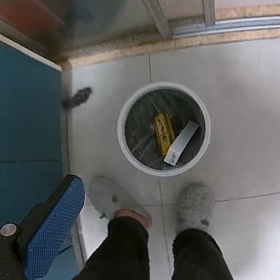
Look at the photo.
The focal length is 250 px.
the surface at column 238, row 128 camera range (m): 0.85
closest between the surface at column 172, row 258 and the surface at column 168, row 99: surface at column 168, row 99
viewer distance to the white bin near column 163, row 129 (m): 0.84
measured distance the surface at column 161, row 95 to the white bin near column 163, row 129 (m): 0.14
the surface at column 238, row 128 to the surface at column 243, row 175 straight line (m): 0.18
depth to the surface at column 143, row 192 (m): 0.95
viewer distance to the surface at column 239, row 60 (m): 0.86
